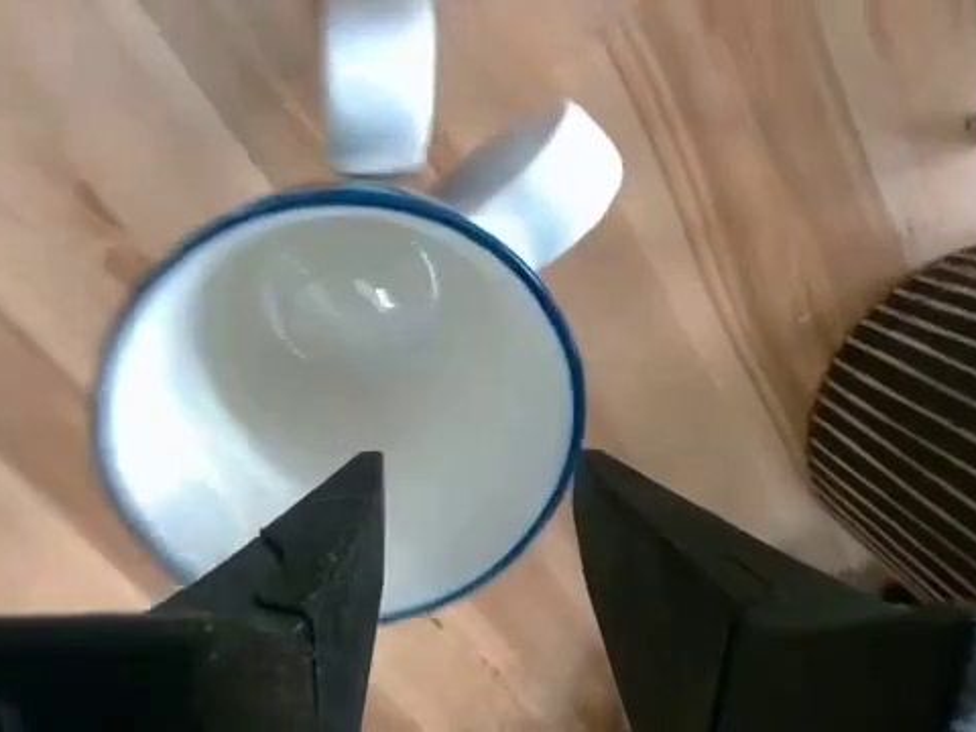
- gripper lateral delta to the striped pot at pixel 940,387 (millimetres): right 143
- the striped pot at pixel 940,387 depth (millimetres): 195
